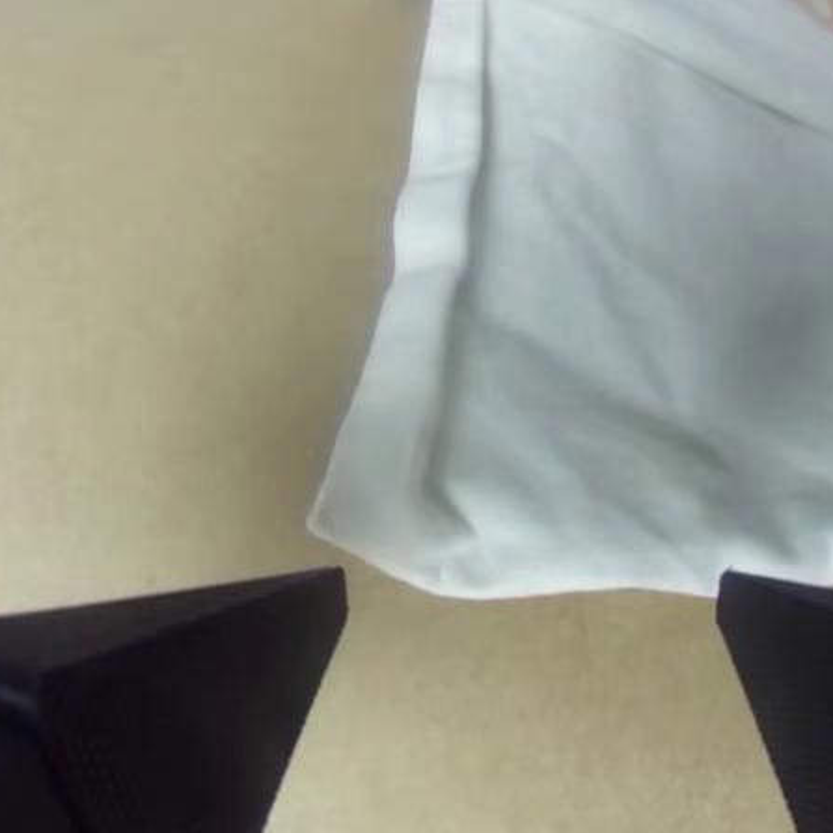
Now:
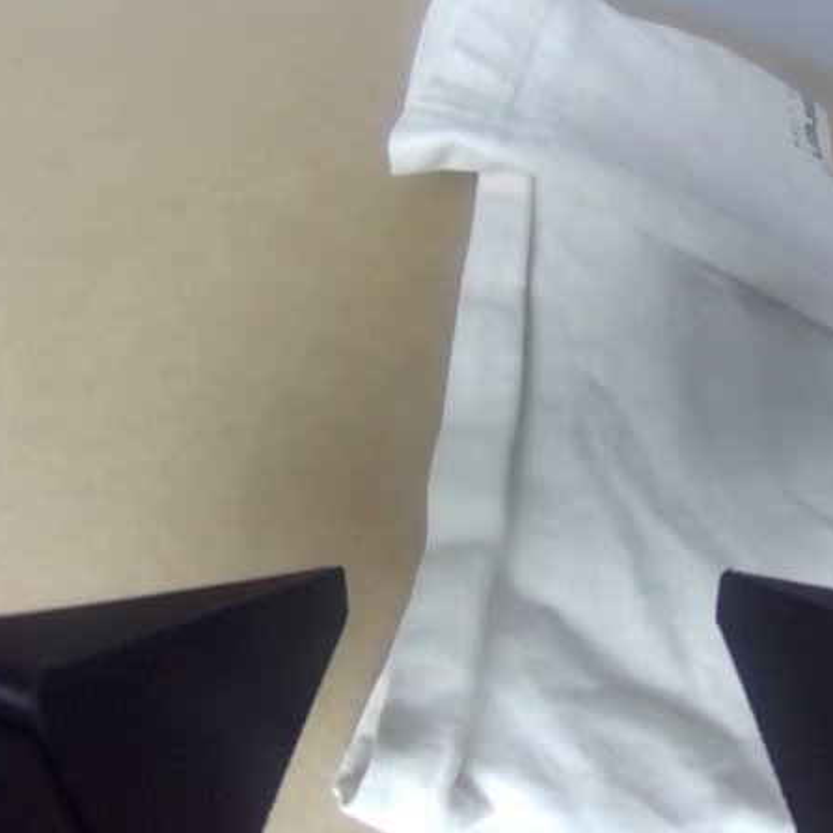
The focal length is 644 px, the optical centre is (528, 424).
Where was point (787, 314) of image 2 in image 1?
[742, 99]
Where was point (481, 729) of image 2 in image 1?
[450, 438]
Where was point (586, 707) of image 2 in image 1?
[563, 419]
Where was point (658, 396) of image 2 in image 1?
[617, 155]
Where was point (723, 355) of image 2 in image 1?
[680, 126]
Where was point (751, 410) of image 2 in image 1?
[712, 174]
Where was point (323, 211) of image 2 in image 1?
[290, 22]
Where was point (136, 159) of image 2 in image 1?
[116, 5]
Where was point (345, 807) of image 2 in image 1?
[322, 532]
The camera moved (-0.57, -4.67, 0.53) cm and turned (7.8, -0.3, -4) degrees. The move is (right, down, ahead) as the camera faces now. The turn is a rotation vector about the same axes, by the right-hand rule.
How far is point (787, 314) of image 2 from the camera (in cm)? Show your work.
In image 1: (742, 99)
Lens distortion: too large to triangulate
Depth by eye ≈ 22.1 cm
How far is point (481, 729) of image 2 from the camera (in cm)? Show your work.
In image 1: (450, 438)
Lens distortion: too large to triangulate
Depth by eye ≈ 13.1 cm
